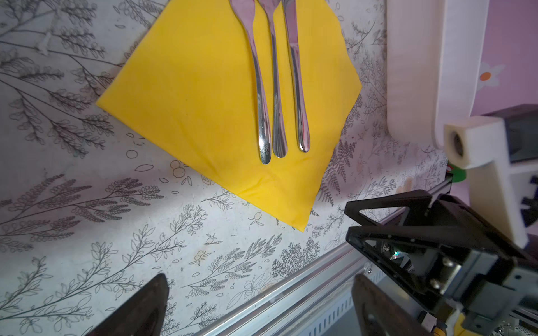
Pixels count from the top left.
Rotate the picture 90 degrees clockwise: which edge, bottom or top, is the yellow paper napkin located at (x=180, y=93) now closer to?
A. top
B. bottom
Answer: A. top
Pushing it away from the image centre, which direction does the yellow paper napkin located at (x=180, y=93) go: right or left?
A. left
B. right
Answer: A. left
